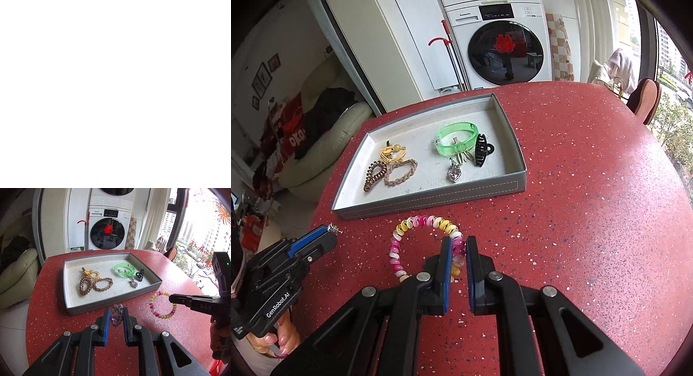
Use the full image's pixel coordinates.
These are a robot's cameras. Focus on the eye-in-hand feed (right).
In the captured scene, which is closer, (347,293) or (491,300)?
(491,300)

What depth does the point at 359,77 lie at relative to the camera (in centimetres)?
76.1

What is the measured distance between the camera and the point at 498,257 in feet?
0.559

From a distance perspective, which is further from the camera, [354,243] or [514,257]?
[354,243]

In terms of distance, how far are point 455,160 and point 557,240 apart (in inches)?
6.87

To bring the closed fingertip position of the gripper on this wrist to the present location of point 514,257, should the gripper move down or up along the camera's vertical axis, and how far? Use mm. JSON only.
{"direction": "down", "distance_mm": 24}

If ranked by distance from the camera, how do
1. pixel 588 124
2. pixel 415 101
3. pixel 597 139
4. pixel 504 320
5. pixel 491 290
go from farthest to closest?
pixel 415 101 → pixel 588 124 → pixel 597 139 → pixel 491 290 → pixel 504 320

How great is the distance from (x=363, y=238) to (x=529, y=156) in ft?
0.876

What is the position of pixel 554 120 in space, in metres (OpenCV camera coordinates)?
(0.173, -0.137, 0.259)

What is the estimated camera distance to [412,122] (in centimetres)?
34.3

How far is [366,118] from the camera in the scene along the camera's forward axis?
36.83 inches

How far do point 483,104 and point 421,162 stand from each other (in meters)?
0.169

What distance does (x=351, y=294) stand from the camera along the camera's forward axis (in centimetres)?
18.6

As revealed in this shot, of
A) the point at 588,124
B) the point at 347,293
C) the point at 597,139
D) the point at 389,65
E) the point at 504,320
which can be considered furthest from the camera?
the point at 389,65

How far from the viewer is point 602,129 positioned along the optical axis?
8.60 inches

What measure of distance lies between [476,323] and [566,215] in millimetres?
148

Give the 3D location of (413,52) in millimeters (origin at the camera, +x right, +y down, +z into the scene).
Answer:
(-290, -950, 851)

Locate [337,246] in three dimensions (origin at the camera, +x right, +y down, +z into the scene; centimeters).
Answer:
(-19.9, 8.2, 23.9)

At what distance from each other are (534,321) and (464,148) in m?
0.229

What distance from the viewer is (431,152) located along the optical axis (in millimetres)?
284

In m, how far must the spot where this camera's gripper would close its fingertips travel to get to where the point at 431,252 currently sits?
0.076

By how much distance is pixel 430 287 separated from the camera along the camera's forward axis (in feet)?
0.245

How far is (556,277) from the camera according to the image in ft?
0.461

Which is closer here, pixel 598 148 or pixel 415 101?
pixel 598 148

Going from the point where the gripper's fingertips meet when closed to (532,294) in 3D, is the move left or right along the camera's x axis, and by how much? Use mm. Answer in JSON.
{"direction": "right", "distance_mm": 34}

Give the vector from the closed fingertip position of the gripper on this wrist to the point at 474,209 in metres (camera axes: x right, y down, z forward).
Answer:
(0.019, -0.022, 0.080)

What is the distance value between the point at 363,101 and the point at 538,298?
52.86 inches
